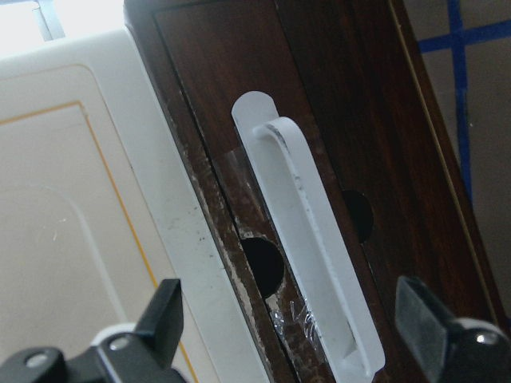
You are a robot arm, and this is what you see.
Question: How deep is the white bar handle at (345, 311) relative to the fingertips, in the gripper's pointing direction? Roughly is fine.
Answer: ~4cm.

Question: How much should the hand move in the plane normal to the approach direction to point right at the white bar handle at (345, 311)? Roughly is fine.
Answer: 3cm to the right / 4cm down.

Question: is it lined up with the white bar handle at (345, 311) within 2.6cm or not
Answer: No.

